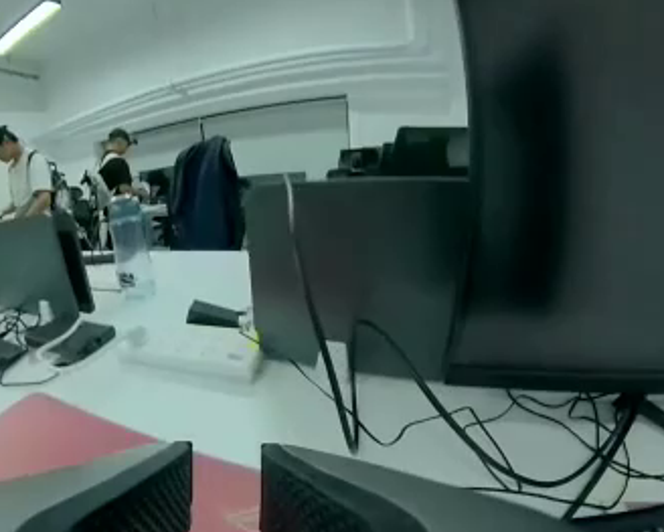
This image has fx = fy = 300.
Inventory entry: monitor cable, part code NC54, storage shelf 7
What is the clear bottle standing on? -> The clear bottle is standing on the white desk.
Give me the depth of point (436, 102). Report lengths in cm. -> 298.3
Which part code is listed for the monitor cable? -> The monitor cable's part code is NC54.
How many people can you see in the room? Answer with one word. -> Two
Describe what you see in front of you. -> A white desk holds monitors, tangled black cables, a clear bottle and a pinkish-red mat, with the dark tips of a gripper at the bottom edge. Behind the desk, people are standing on the left near a dark jacket. The room has pale walls and a bright light on the ceiling.
